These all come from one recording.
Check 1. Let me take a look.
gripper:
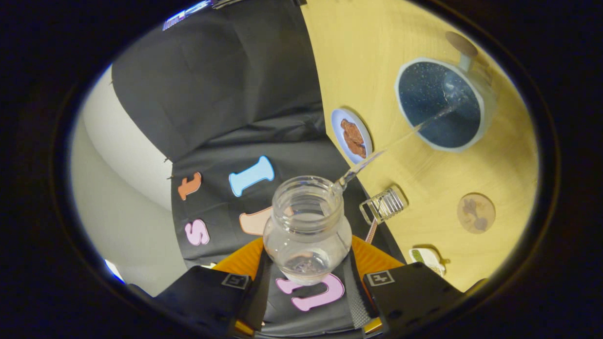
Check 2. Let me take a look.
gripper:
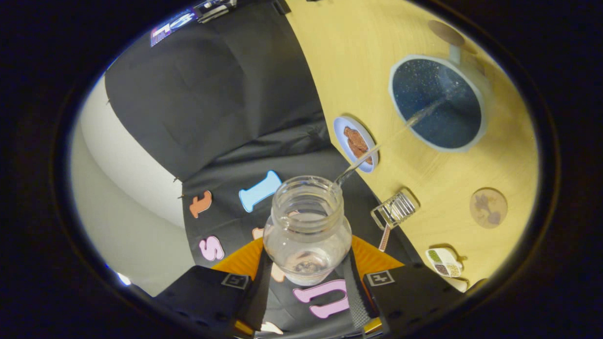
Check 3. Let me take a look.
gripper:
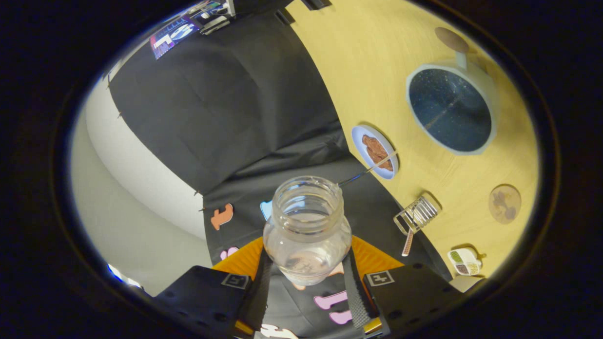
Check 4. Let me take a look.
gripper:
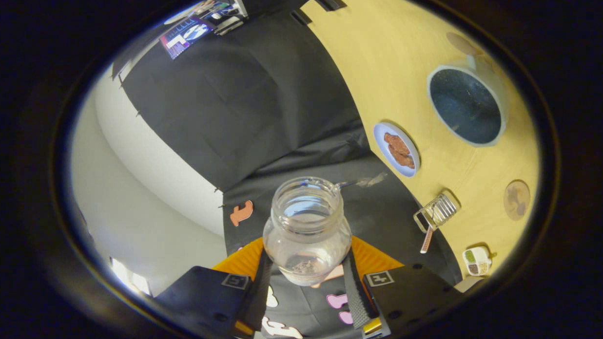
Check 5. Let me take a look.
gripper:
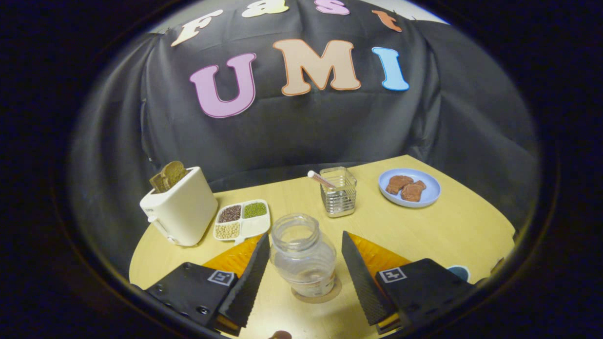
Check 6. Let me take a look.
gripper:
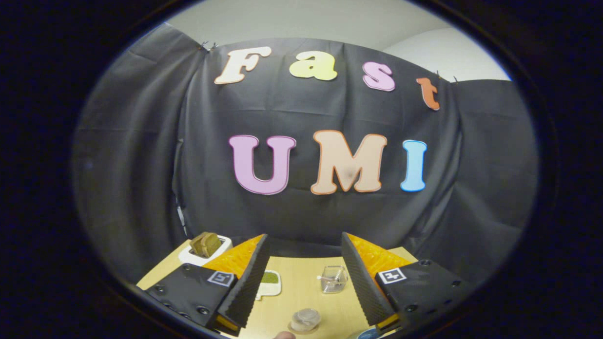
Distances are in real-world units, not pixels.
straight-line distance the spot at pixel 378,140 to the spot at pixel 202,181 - 86 centimetres.
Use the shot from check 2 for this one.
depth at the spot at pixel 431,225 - 27 centimetres.
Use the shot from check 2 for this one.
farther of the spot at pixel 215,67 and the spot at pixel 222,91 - The spot at pixel 222,91.
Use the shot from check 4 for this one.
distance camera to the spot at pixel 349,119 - 111 centimetres.
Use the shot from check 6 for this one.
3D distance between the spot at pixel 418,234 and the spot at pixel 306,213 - 84 centimetres.
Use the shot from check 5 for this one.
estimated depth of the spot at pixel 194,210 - 32 centimetres.
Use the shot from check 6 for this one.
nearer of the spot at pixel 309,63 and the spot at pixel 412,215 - The spot at pixel 309,63.
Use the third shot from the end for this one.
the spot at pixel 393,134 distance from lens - 42 centimetres.
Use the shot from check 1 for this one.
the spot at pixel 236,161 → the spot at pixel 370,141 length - 90 centimetres.
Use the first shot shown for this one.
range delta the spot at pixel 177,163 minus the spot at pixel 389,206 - 90 centimetres.
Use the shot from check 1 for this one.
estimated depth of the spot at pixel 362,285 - 6 centimetres.
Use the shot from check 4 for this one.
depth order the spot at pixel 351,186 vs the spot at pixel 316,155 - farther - The spot at pixel 316,155.
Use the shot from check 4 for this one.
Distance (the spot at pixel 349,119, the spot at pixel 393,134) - 75 centimetres.
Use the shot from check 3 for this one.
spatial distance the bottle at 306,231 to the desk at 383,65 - 33 centimetres.
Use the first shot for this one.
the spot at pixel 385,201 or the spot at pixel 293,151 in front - The spot at pixel 385,201.
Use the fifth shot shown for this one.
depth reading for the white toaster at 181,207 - 27 centimetres.
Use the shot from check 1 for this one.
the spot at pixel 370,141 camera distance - 38 centimetres.
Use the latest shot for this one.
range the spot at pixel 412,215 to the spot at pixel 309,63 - 113 centimetres.
